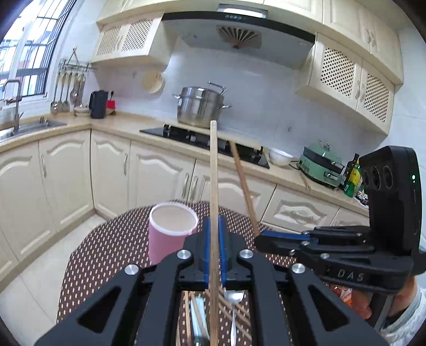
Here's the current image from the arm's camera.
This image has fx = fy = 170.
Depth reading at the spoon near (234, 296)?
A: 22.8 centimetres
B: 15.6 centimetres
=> A: 22.8 centimetres
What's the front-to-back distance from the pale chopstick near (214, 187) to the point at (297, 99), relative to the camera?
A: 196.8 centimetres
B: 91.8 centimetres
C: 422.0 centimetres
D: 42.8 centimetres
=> B: 91.8 centimetres
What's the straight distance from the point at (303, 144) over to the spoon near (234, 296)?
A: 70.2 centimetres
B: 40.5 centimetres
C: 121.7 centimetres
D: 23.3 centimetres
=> C: 121.7 centimetres
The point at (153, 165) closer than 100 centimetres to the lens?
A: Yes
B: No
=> A: Yes
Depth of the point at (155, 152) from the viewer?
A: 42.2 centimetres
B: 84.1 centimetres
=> B: 84.1 centimetres
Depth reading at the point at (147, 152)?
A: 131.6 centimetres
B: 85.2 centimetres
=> B: 85.2 centimetres
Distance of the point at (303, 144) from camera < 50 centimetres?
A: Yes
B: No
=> B: No
